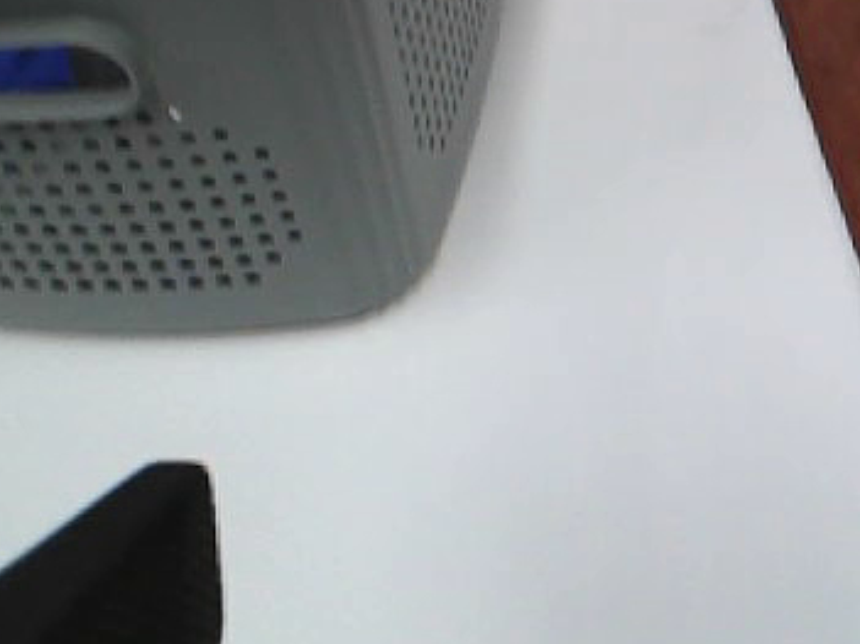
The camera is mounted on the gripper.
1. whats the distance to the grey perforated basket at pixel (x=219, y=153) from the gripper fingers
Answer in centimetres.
29.9
